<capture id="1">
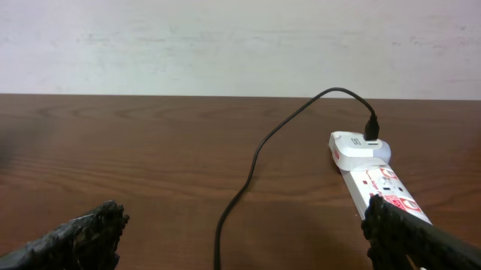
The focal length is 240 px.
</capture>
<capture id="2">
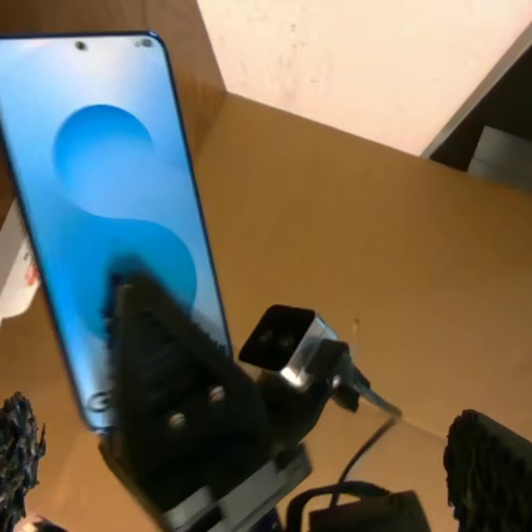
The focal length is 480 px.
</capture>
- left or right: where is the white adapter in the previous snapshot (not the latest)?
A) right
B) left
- A
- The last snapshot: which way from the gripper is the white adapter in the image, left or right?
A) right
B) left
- B
